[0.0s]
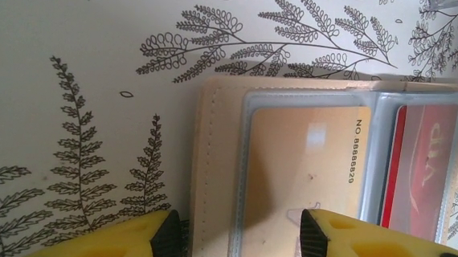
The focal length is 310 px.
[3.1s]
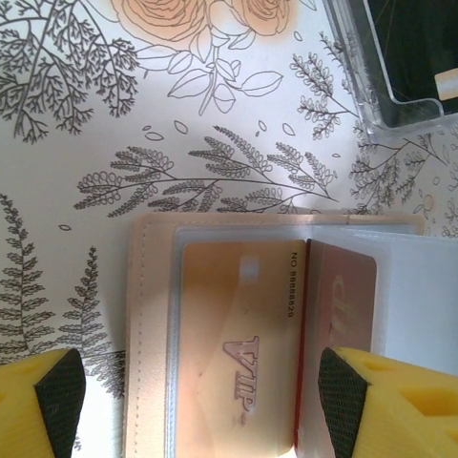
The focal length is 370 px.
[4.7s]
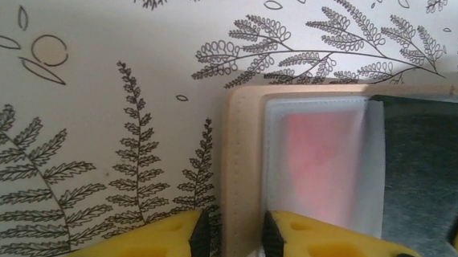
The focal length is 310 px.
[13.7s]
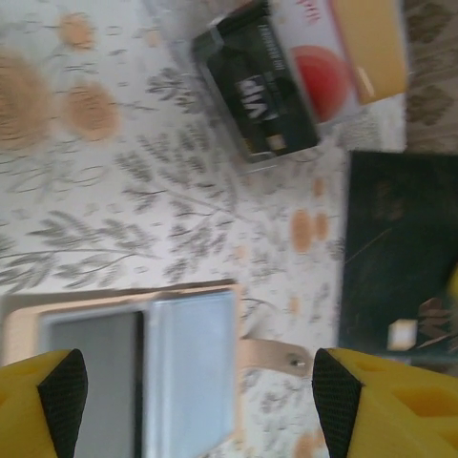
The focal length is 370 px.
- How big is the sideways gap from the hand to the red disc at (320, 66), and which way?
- Right by 7.3 centimetres
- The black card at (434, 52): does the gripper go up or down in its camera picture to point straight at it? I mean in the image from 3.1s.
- Up
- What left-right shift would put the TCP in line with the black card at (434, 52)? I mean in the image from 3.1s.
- Right by 9.0 centimetres
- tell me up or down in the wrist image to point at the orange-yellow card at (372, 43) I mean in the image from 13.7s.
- Up
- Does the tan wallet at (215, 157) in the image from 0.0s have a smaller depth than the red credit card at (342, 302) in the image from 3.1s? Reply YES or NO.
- YES
